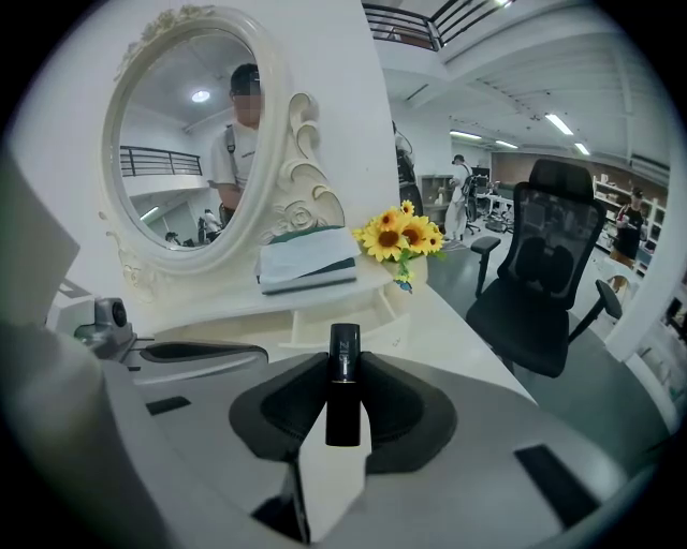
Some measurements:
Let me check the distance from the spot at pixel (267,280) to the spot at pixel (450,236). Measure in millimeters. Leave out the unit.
3398
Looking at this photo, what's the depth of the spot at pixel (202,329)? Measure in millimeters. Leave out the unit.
336
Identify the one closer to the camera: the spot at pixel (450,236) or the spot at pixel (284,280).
spot at pixel (284,280)
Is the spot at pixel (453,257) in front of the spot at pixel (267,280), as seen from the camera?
No
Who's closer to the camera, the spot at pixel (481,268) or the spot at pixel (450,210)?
spot at pixel (481,268)
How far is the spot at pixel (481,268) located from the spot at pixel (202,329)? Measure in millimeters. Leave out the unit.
1124
